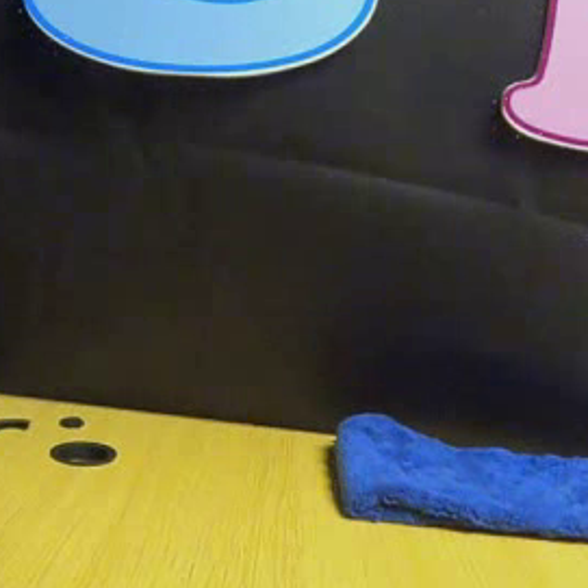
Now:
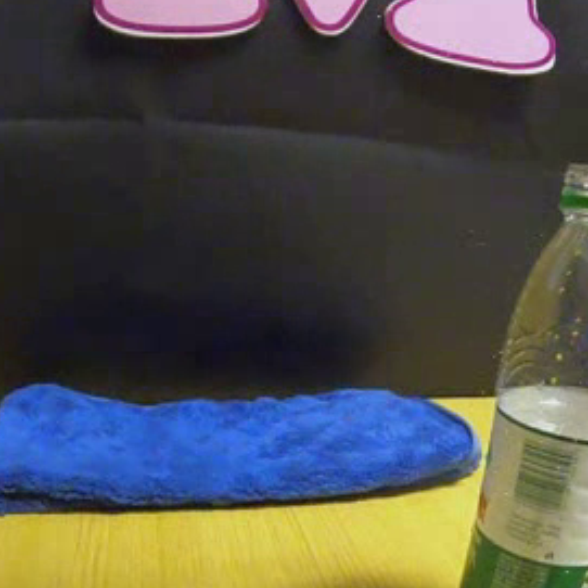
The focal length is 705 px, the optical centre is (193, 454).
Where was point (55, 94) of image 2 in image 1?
[453, 168]
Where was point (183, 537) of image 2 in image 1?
[531, 559]
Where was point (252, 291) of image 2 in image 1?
[565, 364]
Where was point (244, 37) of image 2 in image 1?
out of view
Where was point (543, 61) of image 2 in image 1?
out of view
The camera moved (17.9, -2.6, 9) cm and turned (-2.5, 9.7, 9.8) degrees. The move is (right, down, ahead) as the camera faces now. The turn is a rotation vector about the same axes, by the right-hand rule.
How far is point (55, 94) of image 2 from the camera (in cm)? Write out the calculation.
Same point in image 1: (453, 168)
Lens distortion: too large to triangulate
Depth ≈ 44.4 cm
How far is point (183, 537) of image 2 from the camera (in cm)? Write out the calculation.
Same point in image 1: (531, 559)
Lens distortion: too large to triangulate
Depth ≈ 41.4 cm
